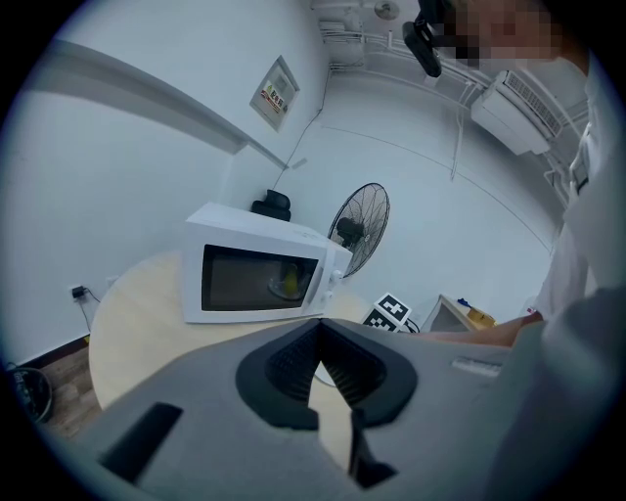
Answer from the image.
<question>How far back from the lens is the point at (351, 118)?</question>
<answer>139 cm</answer>
<question>How far back from the lens is the point at (302, 180)?</question>
<answer>164 cm</answer>
<question>How far back from the lens is the point at (242, 253)?</question>
<answer>28 cm</answer>
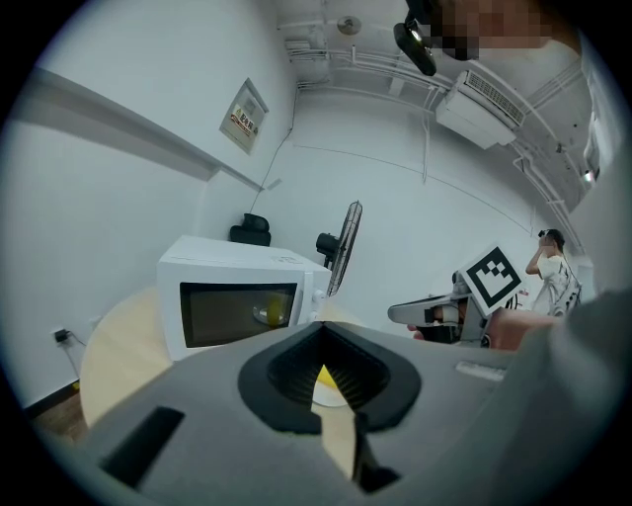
<question>How far back from the lens is the point at (455, 237)?</question>
<answer>147 cm</answer>
<question>How far back from the lens is the point at (273, 236)?</question>
<answer>171 cm</answer>
<question>How far back from the lens is the point at (428, 273)?</question>
<answer>155 cm</answer>
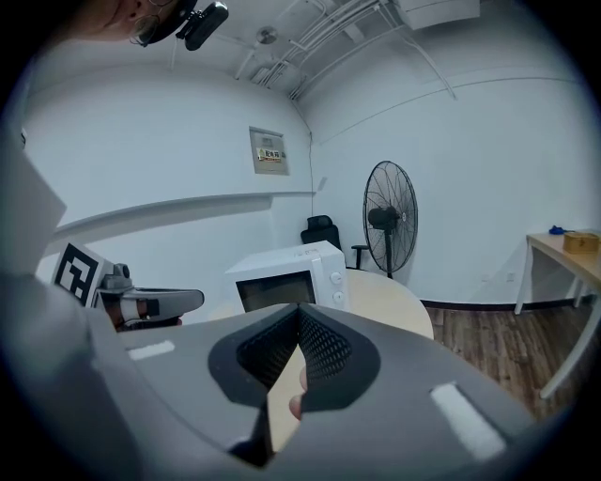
<question>How far back from the lens is the point at (328, 167)?</question>
<answer>172 cm</answer>
<question>How far back from the lens is the point at (203, 138)?</question>
<answer>94 cm</answer>
<question>How far back from the lens is the point at (260, 135)?</question>
<answer>136 cm</answer>
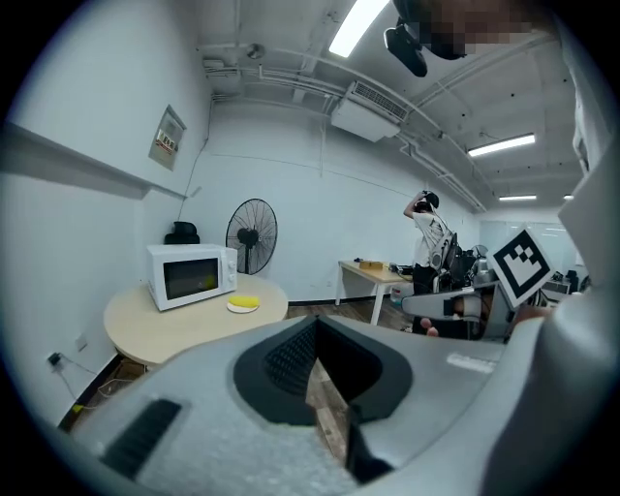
<question>How far back from the lens is the point at (349, 200)?</question>
<answer>228 cm</answer>
<question>How far back from the lens is the point at (313, 135)?</question>
<answer>199 cm</answer>
<question>How far back from the lens is the point at (355, 248)?</question>
<answer>241 cm</answer>
